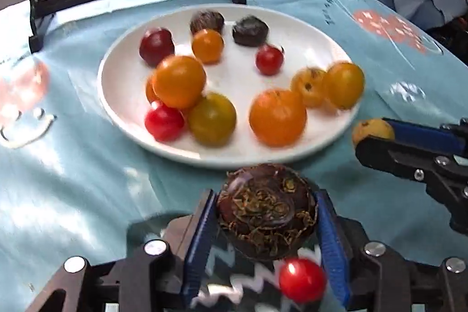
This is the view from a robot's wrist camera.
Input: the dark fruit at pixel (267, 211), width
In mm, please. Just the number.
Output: 39
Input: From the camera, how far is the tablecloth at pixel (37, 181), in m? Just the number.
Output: 0.171
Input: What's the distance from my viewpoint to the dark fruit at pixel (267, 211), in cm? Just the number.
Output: 10.5
